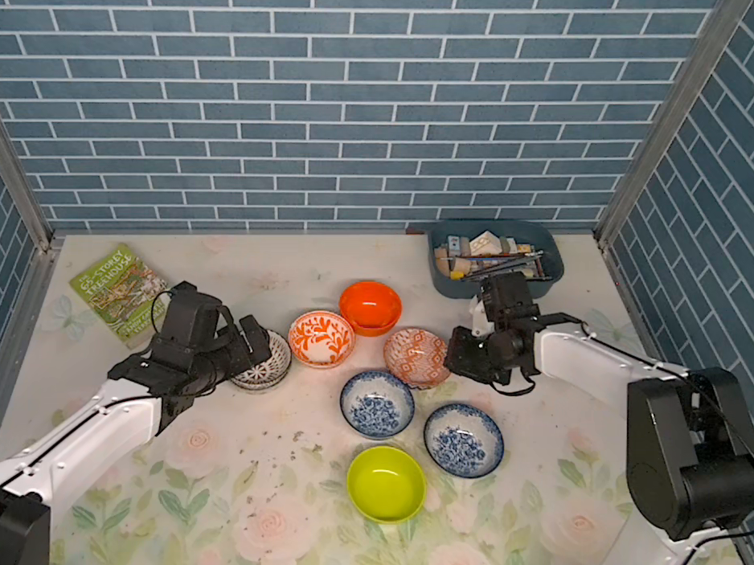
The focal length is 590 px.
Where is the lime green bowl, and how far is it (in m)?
(388, 485), 0.893 m
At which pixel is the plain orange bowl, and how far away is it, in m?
(369, 308), 1.080 m
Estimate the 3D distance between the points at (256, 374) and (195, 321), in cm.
33.8
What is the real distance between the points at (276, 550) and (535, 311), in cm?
48.9
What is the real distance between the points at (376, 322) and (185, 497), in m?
0.435
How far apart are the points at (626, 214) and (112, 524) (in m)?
1.117
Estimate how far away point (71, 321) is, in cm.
108.9
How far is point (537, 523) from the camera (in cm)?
86.3
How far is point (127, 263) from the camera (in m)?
1.135
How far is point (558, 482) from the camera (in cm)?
90.3
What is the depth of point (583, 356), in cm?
62.2
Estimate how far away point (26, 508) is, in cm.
43.6
